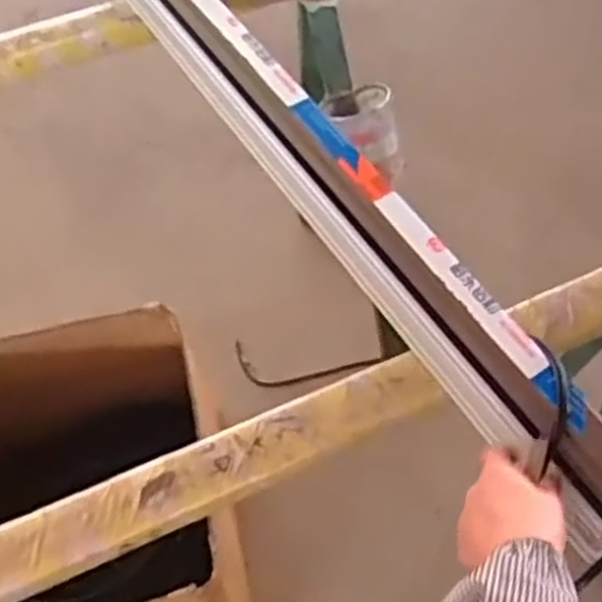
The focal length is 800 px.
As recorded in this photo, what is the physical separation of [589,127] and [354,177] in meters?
1.752

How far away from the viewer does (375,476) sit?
1472 millimetres

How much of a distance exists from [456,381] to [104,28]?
2.213 feet

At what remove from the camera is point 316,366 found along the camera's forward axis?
174.3 centimetres

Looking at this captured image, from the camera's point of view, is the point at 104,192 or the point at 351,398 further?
the point at 104,192

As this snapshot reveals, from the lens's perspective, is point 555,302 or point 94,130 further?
point 94,130

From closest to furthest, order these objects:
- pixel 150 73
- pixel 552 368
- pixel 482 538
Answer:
pixel 482 538 < pixel 552 368 < pixel 150 73

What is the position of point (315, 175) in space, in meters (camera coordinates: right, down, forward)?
(0.018, -0.127, 0.824)

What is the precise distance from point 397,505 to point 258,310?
56.9 cm

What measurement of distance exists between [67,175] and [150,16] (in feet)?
4.203

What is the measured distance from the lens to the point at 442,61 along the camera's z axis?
2137 millimetres

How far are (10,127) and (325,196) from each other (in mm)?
1592

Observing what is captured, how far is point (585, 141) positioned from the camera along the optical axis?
230.1cm

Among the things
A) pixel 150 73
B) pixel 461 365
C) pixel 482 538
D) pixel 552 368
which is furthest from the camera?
pixel 150 73

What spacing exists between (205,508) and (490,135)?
1833 mm

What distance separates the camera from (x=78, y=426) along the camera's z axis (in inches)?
61.49

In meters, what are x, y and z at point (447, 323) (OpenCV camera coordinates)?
(0.129, 0.020, 0.692)

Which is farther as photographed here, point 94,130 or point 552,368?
point 94,130

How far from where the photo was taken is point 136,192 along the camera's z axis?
85.62 inches

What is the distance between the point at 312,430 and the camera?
0.715 meters

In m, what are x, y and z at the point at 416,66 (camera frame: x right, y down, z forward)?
(0.316, -0.639, 2.160)

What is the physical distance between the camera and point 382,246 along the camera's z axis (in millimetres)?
745

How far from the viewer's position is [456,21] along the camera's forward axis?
2.053 meters
